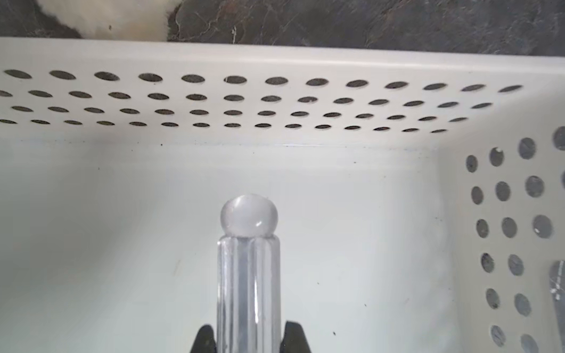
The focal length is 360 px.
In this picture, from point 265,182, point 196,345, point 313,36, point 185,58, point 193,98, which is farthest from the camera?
point 313,36

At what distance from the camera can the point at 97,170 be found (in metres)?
0.173

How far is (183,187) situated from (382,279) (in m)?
0.108

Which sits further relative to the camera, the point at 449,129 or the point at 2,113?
the point at 449,129

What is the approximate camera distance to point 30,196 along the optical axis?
167 millimetres

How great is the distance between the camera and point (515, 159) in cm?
15.5

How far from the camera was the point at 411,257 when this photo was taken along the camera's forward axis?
0.189m

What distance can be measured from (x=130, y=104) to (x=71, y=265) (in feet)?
0.274

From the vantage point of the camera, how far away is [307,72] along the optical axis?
120 mm

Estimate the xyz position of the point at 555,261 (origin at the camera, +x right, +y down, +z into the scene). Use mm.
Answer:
(99, 29, 144)

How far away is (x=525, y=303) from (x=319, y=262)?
0.279 feet

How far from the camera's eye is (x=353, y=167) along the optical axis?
19.1cm

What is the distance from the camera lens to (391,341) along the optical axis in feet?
0.598

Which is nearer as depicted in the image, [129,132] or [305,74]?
[305,74]

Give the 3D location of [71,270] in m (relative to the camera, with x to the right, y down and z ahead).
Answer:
(-0.102, 0.042, 0.165)

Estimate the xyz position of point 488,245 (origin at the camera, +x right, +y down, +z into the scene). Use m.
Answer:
(0.090, 0.028, 0.170)

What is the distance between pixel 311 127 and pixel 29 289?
0.150 meters

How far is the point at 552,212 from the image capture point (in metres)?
0.143

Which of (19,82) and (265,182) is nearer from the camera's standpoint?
(19,82)

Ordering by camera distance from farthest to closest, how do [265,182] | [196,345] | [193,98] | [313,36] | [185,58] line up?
[313,36]
[265,182]
[193,98]
[185,58]
[196,345]

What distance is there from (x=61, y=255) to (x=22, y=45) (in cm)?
10.2

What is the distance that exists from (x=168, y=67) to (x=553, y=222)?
148 millimetres

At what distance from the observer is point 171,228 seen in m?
0.175
